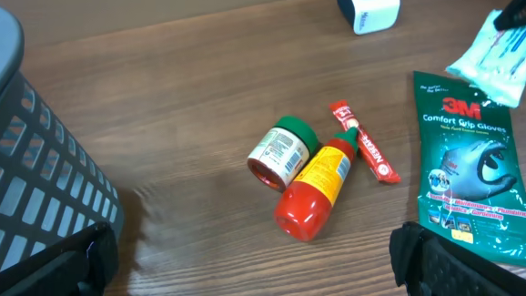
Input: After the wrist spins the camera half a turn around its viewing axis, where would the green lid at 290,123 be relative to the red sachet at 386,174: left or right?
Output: right
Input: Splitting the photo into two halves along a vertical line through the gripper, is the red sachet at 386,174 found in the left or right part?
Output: right
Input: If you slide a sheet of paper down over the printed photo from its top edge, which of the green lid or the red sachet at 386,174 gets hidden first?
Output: the green lid
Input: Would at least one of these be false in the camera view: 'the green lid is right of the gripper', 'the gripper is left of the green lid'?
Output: no
